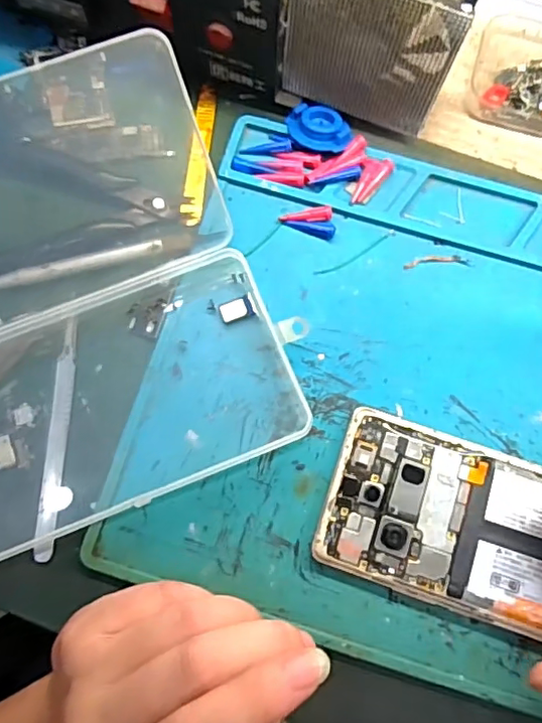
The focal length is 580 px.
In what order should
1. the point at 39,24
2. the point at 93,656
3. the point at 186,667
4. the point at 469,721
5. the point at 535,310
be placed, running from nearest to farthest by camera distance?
1. the point at 186,667
2. the point at 93,656
3. the point at 469,721
4. the point at 535,310
5. the point at 39,24

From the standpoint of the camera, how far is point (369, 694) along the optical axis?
0.839 feet

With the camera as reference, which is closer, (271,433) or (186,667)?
(186,667)

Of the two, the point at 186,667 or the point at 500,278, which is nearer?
the point at 186,667

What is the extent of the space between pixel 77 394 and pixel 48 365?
2.1 cm

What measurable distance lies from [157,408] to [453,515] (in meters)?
0.148

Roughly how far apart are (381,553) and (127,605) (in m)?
0.114

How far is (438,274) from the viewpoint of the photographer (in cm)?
29.7

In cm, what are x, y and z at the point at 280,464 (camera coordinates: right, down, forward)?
(0.5, 5.0, 27.8)

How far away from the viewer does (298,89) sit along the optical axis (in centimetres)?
31.0

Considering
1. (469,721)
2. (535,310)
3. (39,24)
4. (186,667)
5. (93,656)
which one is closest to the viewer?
(186,667)

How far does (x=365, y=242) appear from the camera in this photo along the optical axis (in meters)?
0.302

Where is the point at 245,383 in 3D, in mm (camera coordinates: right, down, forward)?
(-13, 11, 286)

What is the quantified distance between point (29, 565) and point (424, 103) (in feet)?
0.959

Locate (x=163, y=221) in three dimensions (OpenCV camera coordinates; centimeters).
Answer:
(-5.6, -7.4, 30.5)

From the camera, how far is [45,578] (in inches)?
10.49

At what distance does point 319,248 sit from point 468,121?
4.58 inches

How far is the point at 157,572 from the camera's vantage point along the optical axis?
0.262m

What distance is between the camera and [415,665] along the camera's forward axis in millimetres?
258

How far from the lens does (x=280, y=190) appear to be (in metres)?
0.306

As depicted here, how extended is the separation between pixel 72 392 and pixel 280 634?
0.499 ft

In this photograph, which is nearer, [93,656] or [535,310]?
[93,656]

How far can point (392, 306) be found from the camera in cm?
29.4
